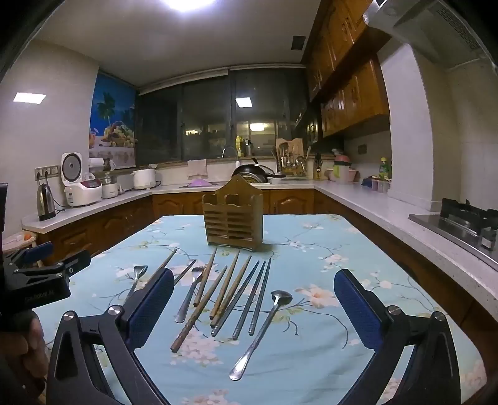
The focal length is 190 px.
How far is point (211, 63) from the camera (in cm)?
169.6
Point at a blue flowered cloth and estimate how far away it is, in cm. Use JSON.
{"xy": [310, 356], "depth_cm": 16.7}
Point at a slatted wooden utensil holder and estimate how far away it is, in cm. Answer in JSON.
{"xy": [232, 210], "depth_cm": 45.9}
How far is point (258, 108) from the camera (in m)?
1.970
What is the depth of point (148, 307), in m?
0.073
